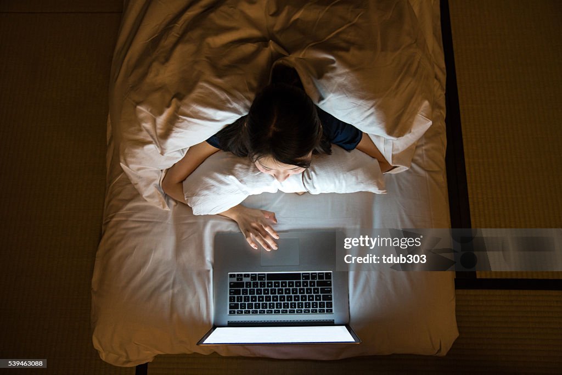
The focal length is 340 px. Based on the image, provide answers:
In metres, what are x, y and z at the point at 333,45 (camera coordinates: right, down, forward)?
(0.13, -0.35, 0.83)

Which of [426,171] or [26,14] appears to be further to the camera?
[26,14]

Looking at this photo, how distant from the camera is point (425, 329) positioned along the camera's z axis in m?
1.03

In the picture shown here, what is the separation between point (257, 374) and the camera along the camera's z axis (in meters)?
1.14

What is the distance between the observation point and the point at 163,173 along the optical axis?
110 cm

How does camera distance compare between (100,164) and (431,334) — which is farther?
(100,164)

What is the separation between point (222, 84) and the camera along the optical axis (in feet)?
2.70

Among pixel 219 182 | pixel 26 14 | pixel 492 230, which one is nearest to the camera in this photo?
pixel 219 182

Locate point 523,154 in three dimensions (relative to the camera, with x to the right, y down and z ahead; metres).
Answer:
(0.90, -0.12, 1.25)

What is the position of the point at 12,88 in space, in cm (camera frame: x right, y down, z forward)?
(-111, -41, 139)

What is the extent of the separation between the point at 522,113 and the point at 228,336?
1.32m

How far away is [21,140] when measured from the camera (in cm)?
134

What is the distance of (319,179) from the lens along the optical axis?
1006mm

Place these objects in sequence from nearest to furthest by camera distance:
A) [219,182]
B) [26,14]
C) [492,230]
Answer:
[219,182] < [492,230] < [26,14]

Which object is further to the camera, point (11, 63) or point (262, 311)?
point (11, 63)

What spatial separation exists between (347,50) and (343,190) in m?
0.42

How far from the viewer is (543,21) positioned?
1342 mm

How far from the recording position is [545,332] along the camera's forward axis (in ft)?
3.70

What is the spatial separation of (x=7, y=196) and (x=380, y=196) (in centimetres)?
140

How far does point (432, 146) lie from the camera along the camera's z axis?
115 cm

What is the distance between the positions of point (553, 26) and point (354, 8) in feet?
3.39

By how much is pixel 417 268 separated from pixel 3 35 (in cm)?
188

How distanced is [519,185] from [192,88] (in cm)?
118
